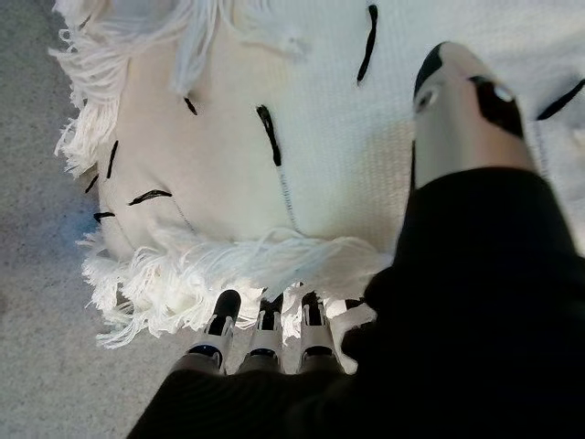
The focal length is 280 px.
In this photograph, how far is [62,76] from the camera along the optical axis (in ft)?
0.956

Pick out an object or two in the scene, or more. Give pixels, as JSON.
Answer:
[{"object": "cushion", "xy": [319, 137]}]

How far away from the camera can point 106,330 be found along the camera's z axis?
28.1 centimetres
